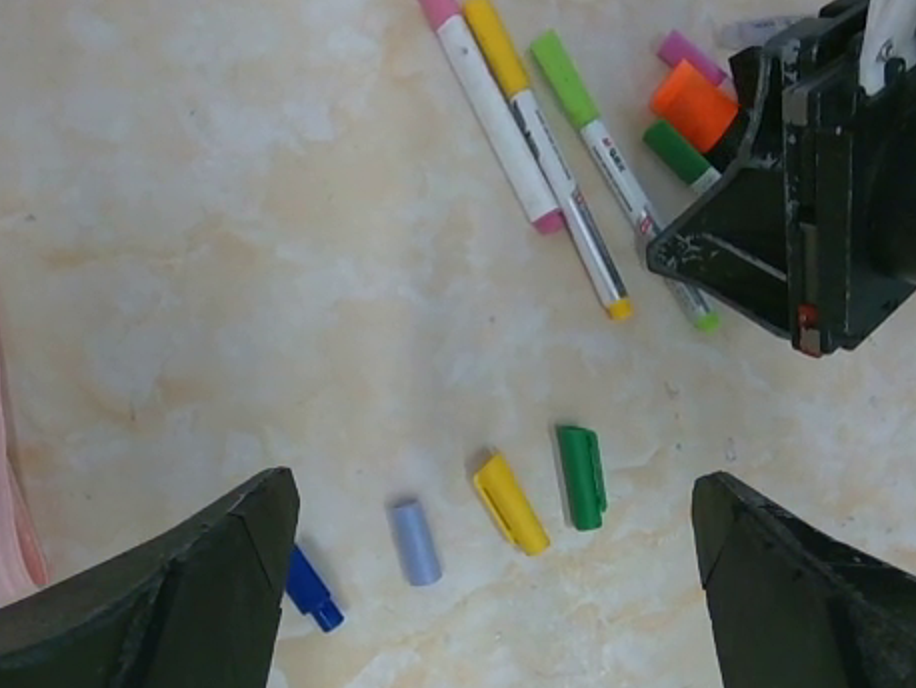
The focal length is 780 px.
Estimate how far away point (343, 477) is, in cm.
29.4
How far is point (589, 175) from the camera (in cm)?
33.0
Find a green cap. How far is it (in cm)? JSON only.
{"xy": [555, 63], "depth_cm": 31.8}
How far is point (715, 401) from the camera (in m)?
0.337
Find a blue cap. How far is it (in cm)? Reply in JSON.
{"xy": [413, 537], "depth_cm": 29.0}
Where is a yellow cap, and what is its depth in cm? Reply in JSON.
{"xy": [497, 487], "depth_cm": 29.9}
